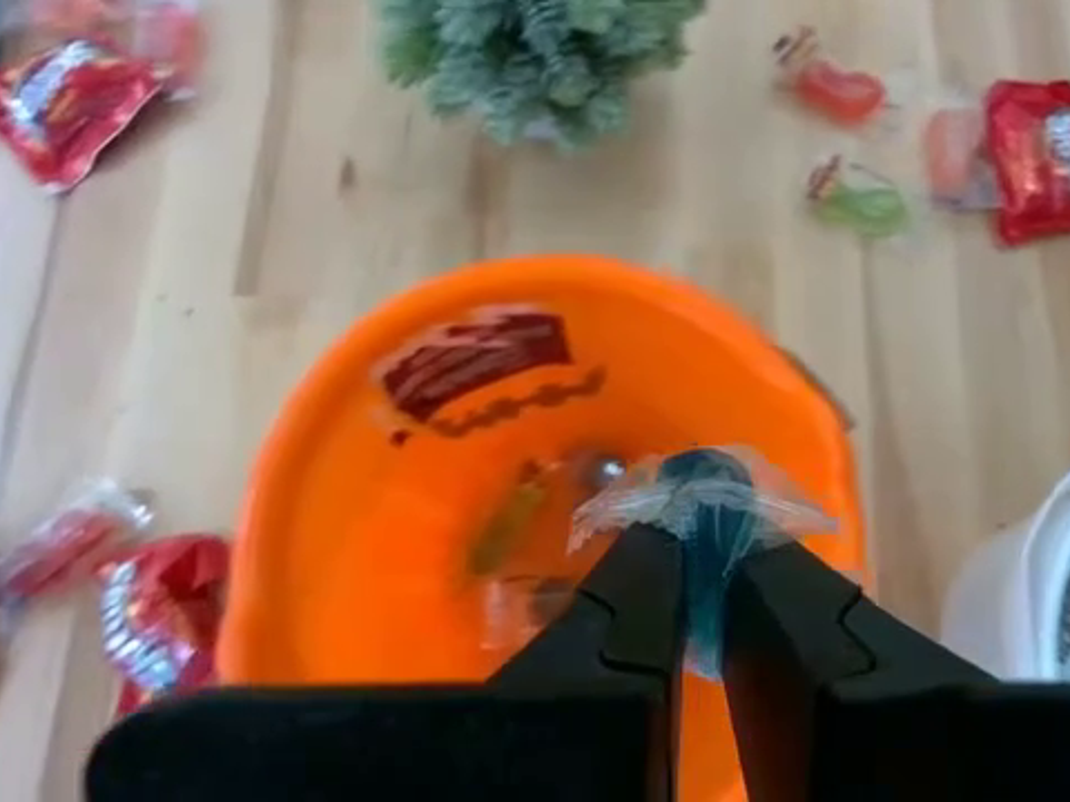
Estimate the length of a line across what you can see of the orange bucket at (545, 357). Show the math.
True span: about 15.8 cm
Edges: (237, 540), (807, 379)
Span in the image = sqrt((807 - 237)^2 + (540 - 379)^2) = 592 px
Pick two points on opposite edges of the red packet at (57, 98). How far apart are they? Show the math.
True span: about 6.9 cm
Edges: (7, 141), (114, 51)
Span in the image = sqrt((114 - 7)^2 + (141 - 51)^2) = 140 px
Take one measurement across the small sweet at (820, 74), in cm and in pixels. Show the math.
True span: about 6.6 cm
Edges: (776, 41), (874, 115)
Span in the image = sqrt((874 - 776)^2 + (115 - 41)^2) = 123 px
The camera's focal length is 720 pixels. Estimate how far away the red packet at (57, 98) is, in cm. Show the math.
Depth = focal length * true span / span in the image = 720 * 6.9 / 140 = 35.5 cm
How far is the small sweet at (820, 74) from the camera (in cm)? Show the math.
Depth = focal length * true span / span in the image = 720 * 6.6 / 123 = 38.6 cm
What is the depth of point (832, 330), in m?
0.346
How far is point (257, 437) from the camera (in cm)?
33.0
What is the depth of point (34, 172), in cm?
35.6
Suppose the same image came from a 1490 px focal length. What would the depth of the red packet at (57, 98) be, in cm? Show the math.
Depth = focal length * true span / span in the image = 1490 * 6.9 / 140 = 73.4 cm
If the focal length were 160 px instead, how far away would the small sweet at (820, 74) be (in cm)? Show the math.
Depth = focal length * true span / span in the image = 160 * 6.6 / 123 = 8.6 cm
